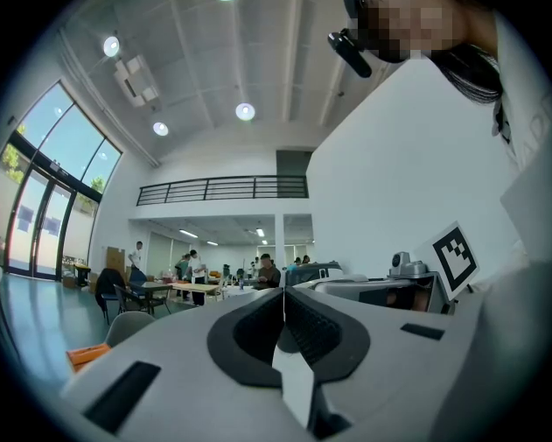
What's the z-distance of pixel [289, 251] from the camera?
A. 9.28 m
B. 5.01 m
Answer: B
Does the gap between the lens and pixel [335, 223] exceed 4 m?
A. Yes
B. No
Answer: B
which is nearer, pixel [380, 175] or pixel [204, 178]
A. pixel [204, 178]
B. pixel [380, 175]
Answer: B
